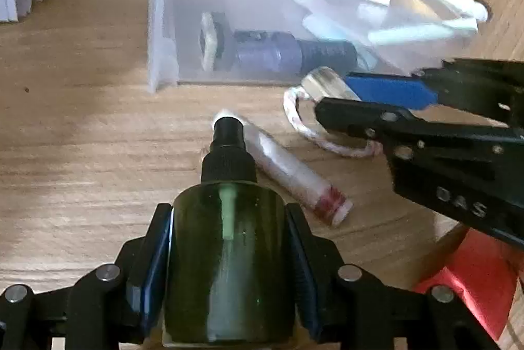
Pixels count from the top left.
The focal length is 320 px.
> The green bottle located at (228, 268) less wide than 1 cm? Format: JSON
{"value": false}
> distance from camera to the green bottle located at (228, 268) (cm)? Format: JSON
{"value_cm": 8.3}
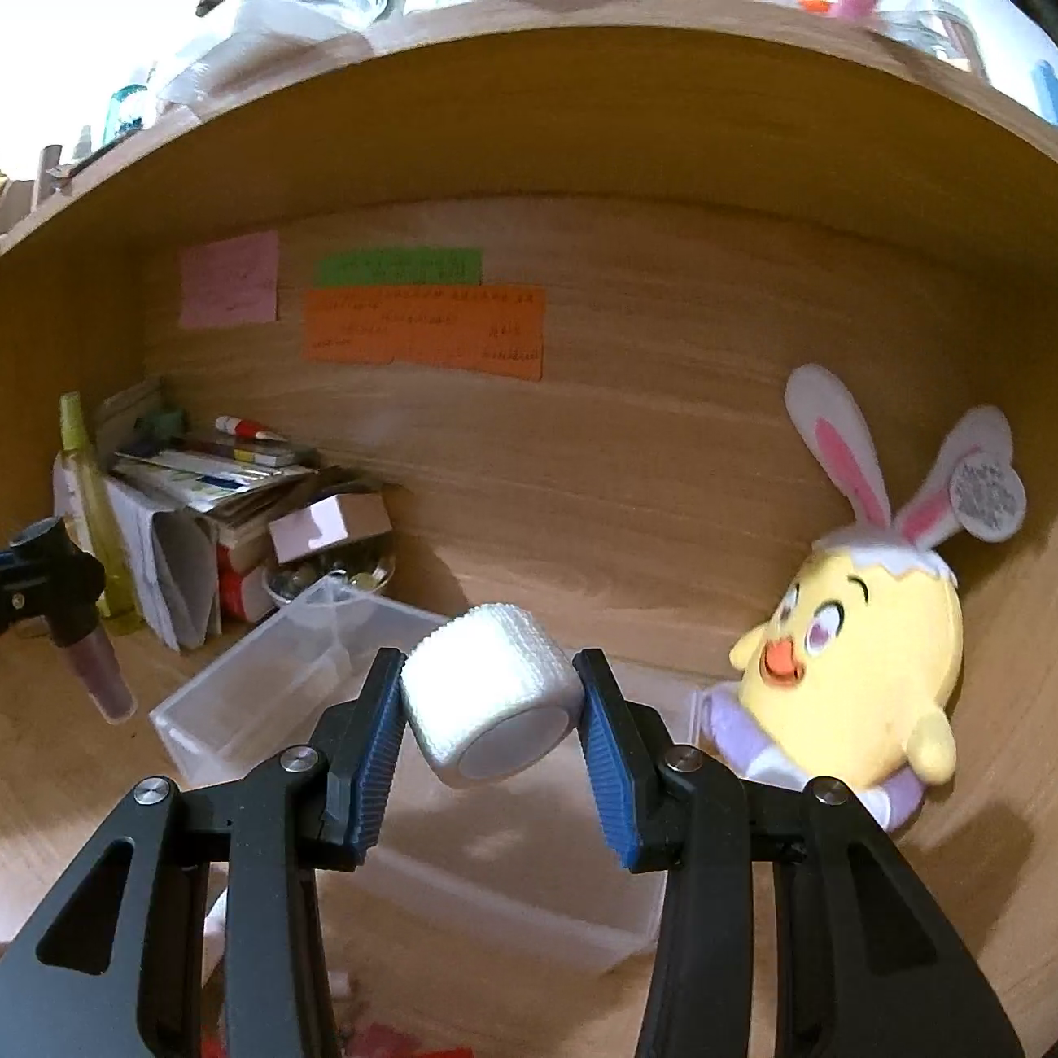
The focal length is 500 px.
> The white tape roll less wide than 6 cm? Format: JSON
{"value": true}
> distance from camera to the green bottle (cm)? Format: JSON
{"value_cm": 32.3}
